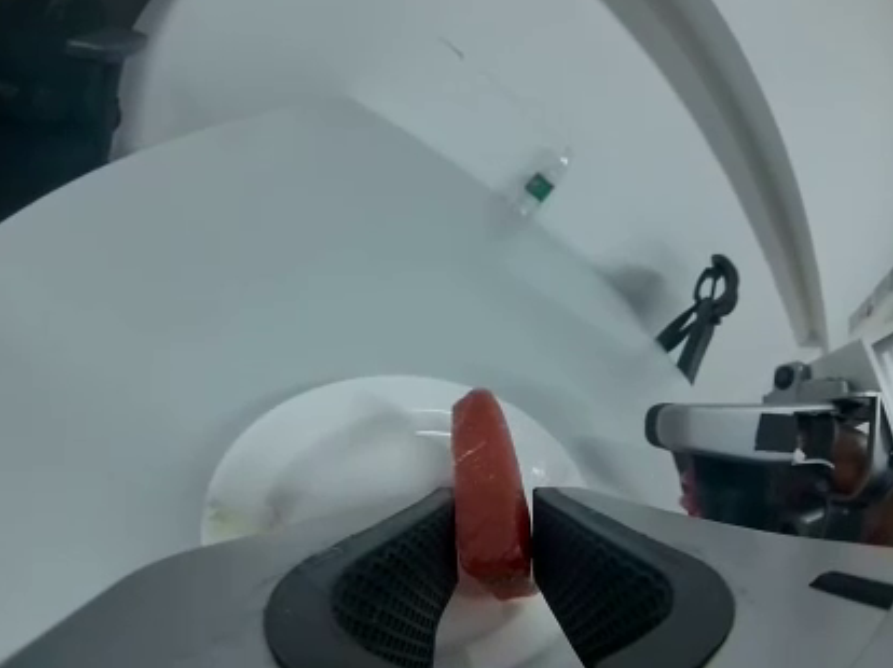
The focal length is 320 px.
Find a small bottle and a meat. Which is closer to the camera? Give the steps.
Small bottle: at (551, 167), depth ≈ 81.4 cm
Meat: at (492, 507), depth ≈ 9.5 cm
Depths: 9.5 < 81.4
Answer: meat
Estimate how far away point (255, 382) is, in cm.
11.1
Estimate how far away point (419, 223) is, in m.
0.331
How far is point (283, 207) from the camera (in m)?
0.197
